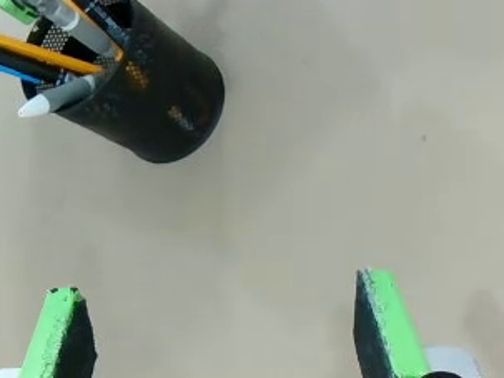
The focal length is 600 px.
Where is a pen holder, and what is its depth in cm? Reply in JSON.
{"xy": [155, 104], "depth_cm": 33.1}
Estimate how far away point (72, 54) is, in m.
0.344
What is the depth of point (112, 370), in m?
0.364
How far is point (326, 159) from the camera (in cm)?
33.3
